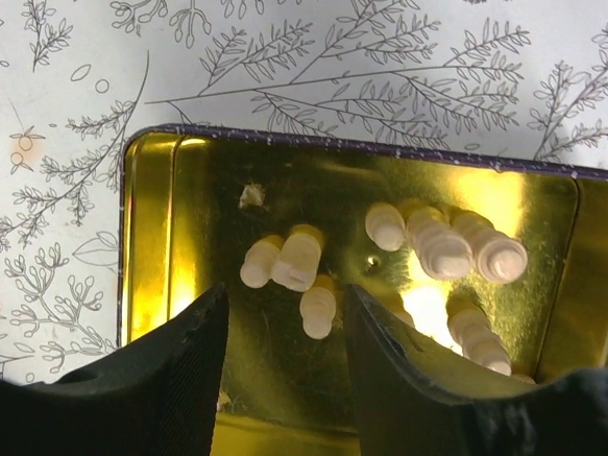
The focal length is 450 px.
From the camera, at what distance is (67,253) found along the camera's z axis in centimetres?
21.5

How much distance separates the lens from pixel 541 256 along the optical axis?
0.19m

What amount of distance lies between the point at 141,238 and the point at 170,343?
0.265ft

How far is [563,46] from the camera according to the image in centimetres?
17.8

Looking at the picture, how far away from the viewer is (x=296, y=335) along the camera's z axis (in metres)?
0.21

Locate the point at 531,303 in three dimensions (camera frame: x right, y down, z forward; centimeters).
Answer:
(9.8, 3.3, 19.7)

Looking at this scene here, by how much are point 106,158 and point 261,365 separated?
12.1cm

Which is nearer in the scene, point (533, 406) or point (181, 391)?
point (533, 406)

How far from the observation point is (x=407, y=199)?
192 mm

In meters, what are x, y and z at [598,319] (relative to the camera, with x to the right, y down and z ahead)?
(0.104, 0.033, 0.161)

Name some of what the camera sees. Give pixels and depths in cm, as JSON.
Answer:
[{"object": "gold tin", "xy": [188, 192], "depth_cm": 19.7}]

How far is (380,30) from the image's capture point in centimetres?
18.3

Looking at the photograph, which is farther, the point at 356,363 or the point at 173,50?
the point at 173,50

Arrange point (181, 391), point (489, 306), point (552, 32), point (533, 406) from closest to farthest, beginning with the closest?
point (533, 406), point (181, 391), point (552, 32), point (489, 306)

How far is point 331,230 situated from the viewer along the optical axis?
7.79 inches

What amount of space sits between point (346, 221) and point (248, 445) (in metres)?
0.12

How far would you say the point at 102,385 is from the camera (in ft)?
0.21

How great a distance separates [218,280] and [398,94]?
0.370 ft
